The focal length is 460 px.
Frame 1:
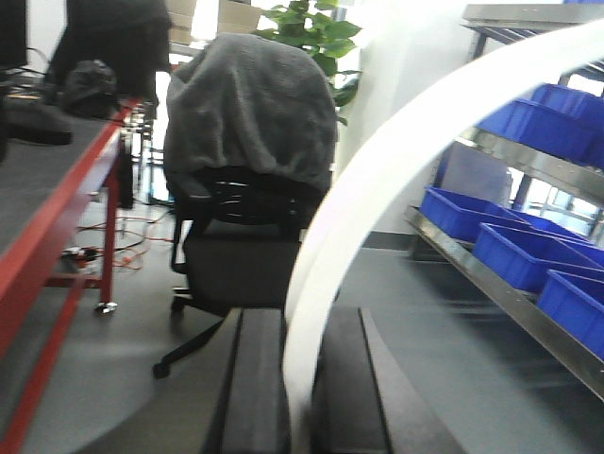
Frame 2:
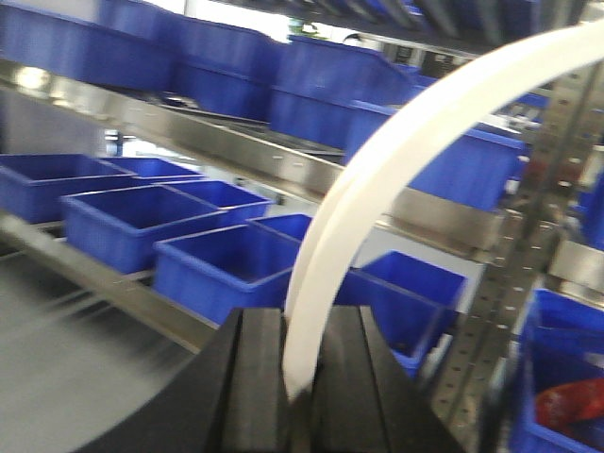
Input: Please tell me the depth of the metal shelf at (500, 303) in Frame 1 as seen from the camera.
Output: 1.90 m
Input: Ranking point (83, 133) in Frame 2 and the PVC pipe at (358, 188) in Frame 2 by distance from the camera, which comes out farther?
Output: point (83, 133) in Frame 2
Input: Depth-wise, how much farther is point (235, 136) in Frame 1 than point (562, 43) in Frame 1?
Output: 1.60 m
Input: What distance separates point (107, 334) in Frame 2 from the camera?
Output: 1.78 m
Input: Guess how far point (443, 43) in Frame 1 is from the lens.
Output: 2.43 m
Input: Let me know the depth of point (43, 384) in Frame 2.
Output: 1.50 m
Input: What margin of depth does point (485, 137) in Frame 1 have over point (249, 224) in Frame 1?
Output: 0.31 m
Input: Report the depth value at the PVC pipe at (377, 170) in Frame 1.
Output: 0.08 m
